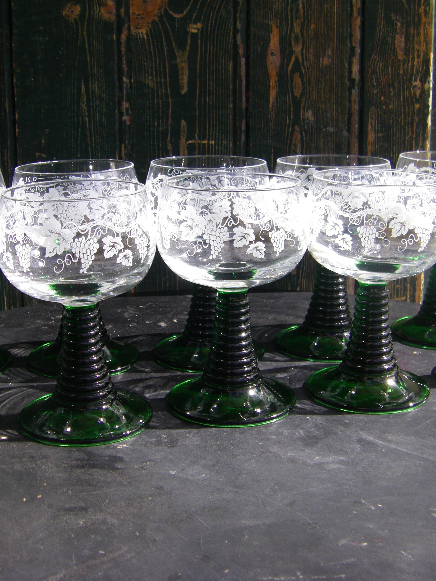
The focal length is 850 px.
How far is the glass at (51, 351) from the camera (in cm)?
57.0
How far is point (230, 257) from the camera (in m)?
0.453
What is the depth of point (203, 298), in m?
0.535
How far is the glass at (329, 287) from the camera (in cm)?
59.6
